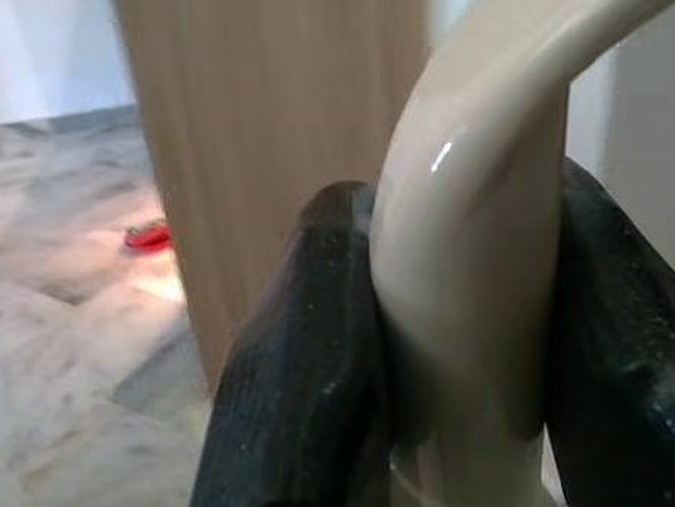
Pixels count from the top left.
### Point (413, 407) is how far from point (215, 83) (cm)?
roughly 87.2 cm

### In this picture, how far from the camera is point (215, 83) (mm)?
Somewhere near 878 mm.

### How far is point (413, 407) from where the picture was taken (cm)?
It's roughly 6.9 cm from the lens.

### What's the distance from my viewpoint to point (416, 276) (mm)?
It's roughly 61 mm from the lens.

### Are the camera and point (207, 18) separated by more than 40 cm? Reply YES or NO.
YES.

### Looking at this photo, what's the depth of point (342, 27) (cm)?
Roughly 87.7 cm from the viewpoint.

